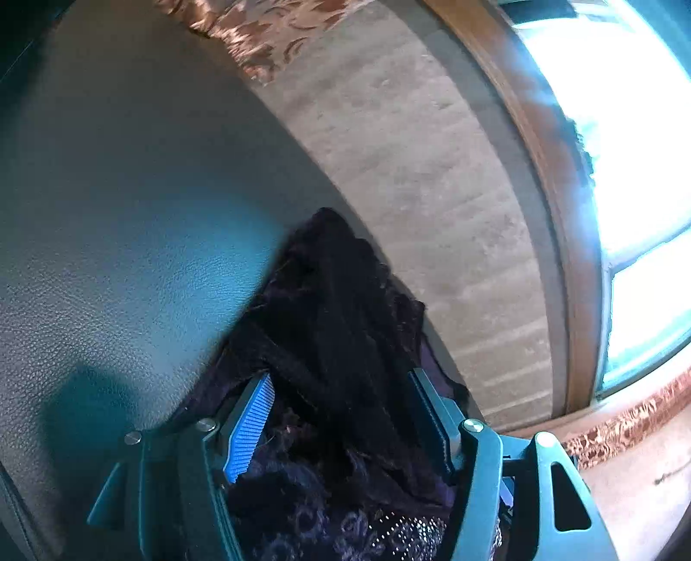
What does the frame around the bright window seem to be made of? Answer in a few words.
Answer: Brown wood, by the look of it
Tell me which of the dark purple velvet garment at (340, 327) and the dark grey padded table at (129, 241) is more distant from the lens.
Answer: The dark purple velvet garment.
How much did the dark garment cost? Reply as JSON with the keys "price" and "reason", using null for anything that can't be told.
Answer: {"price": null, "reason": "The photo doesn't show what the garment cost."}
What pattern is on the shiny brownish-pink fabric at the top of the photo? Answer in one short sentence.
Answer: It has a leafy or floral-looking pattern in darker brown.
